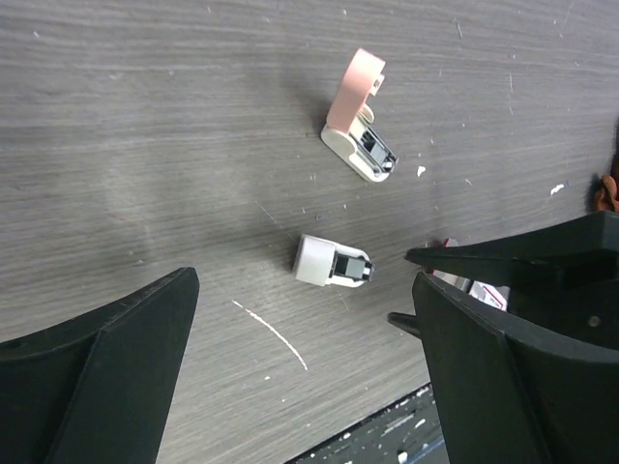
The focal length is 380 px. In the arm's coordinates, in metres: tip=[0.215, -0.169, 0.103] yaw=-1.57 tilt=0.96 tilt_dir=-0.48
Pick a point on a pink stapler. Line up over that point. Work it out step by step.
Pink stapler: pixel (349, 134)
Spot straight below the gripper: (221, 253)
Error right in the image: about 0.074 m
Error up in the image: about 0.074 m
Image right, in the arm's axes = (cos(yaw), sin(yaw)) = (cos(-1.57), sin(-1.57)) = (0.001, -1.000)
Image up, in the arm's axes = (-sin(yaw), cos(yaw)) = (1.000, 0.001)
Move = error right * image right + error up * image up = 0.074 * (0.001, -1.000) + 0.074 * (1.000, 0.001) = (0.074, -0.074) m
Target = tip + move = (0.215, -0.169) + (0.074, -0.074) = (0.289, -0.243) m
Length of the move = sqrt(0.074^2 + (-0.074)^2) = 0.105 m
Already lined up (within 0.02 m)? 0.105 >= 0.02, so no
